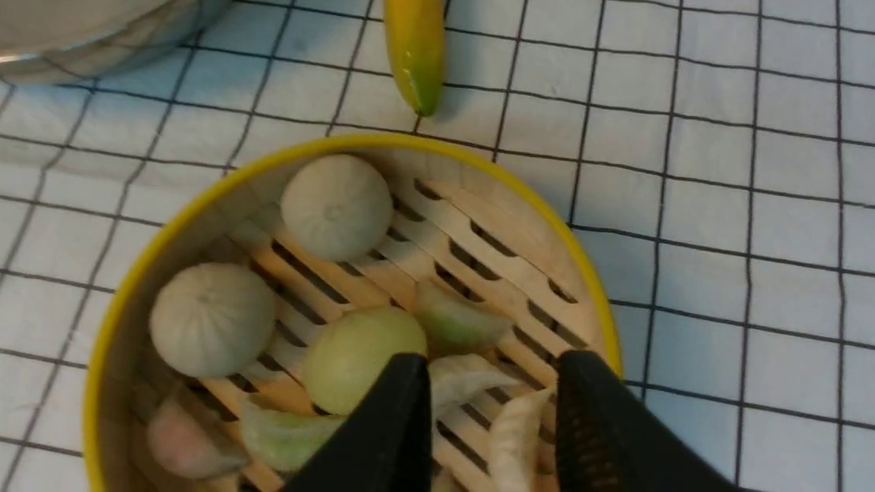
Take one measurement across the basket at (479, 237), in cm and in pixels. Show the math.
True size: about 21.2 cm
Opposite edges: (86, 385), (563, 224)
Size in pixels = sqrt((563 - 86)^2 + (385 - 224)^2) = 503 px
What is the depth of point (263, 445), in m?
0.303
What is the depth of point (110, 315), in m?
0.312
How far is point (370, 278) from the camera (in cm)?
35.2
